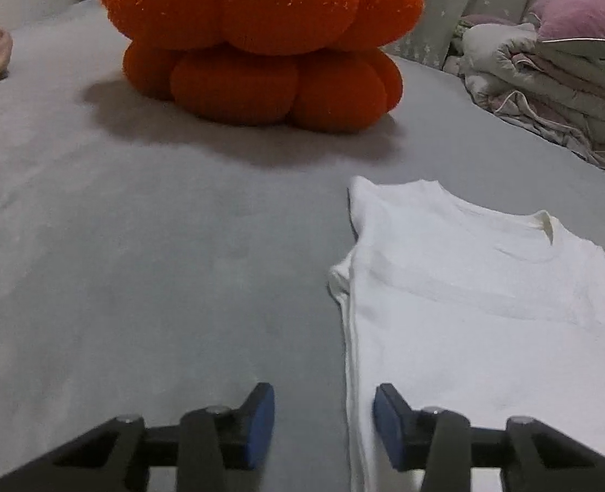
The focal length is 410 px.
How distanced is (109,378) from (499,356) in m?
0.204

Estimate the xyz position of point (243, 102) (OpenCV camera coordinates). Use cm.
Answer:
(-6.1, -14.9, 40.5)

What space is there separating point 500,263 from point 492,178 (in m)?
0.227

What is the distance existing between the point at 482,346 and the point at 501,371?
0.063 ft

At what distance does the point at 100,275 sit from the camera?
206mm

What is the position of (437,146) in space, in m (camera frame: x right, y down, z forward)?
(0.183, -0.140, 0.532)

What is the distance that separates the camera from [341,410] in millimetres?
172

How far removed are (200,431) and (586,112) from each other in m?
1.149

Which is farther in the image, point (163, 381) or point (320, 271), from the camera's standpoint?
point (320, 271)

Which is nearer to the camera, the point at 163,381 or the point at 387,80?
the point at 163,381

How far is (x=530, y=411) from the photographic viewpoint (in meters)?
0.178

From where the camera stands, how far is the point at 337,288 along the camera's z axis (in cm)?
23.6

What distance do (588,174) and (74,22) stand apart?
1.404m

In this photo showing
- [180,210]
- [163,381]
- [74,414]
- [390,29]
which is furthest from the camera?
[390,29]

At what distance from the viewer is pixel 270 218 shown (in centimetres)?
28.7

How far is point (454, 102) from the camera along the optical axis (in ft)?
2.926

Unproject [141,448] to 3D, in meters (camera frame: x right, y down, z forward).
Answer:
(-0.038, 0.045, 0.080)

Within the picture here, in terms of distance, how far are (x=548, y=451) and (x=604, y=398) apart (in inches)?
7.34

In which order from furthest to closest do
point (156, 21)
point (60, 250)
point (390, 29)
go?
point (390, 29) > point (156, 21) > point (60, 250)

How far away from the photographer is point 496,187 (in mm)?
467

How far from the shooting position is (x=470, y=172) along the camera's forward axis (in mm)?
486

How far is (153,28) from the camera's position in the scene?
31.7 centimetres

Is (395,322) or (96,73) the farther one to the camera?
(96,73)
